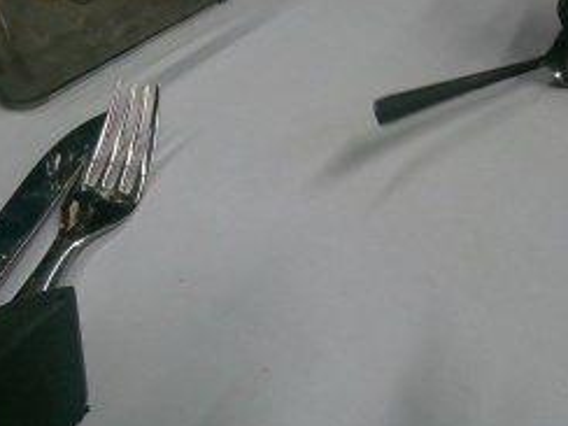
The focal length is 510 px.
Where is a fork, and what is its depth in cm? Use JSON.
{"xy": [101, 201], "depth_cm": 17.2}
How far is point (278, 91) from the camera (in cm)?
23.1
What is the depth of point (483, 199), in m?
0.20
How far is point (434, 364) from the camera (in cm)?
15.0
